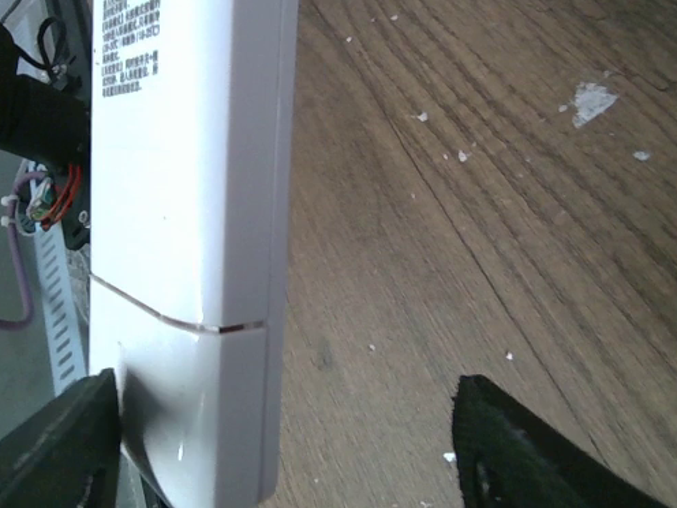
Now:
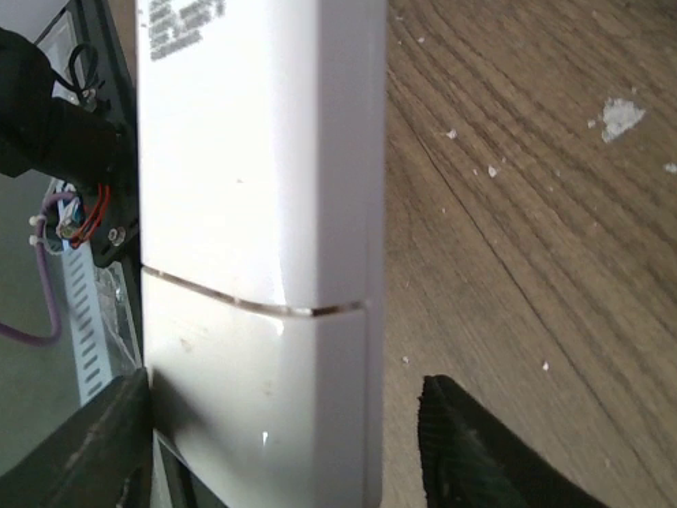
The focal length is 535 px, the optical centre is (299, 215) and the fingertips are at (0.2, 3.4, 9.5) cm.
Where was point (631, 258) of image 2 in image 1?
[597, 248]
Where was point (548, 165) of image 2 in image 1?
[518, 151]
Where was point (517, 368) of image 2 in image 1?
[482, 357]
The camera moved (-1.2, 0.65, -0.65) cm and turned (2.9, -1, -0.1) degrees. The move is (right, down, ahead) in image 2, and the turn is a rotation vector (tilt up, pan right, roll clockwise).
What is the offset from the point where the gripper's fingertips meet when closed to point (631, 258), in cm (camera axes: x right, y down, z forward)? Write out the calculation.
Match in image 1: (597, 248)
Lens distortion: small
Without the rotation = (597, 248) rotated by (-2.9, 1, 0.1) degrees = (611, 276)
Shift in x = 611 − 631 = -20 px
Pixels from centre = 611 − 299 = 312 px
Depth = (focal length × move right − pixels from centre × move ahead) ÷ shift = (535 × (-1.2) − 312 × (-0.65)) ÷ (-20) = (-642 − (-202.8)) ÷ (-20) = -439.2 ÷ (-20) = 22.0 cm
Right of the camera ≈ 13.9 cm
Down from the camera ≈ 1.8 cm
Offset = (right, down, depth) − fingertips = (13.9, 1.8, 22.0) − (0.2, 3.4, 9.5) = (13.7, -1.6, 12.5) cm
If I closed now, would that point be between the fingertips? no
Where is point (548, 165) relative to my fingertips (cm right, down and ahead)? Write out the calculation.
Match in image 1: (518, 151)
Lens distortion: small
Without the rotation = (518, 151) rotated by (-2.9, 1, 0.1) degrees = (528, 178)
Shift in x = 528 − 548 = -20 px
Pixels from centre = 528 − 299 = 229 px
Depth = (focal length × move right − pixels from centre × move ahead) ÷ shift = (535 × (-1.2) − 229 × (-0.65)) ÷ (-20) = (-642 − (-148.85)) ÷ (-20) = -493.15 ÷ (-20) = 24.7 cm
Right of the camera ≈ 11.6 cm
Down from the camera ≈ -2.3 cm
Offset = (right, down, depth) − fingertips = (11.6, -2.3, 24.7) − (0.2, 3.4, 9.5) = (11.4, -5.7, 15.2) cm
If I closed now, would that point be between the fingertips? no
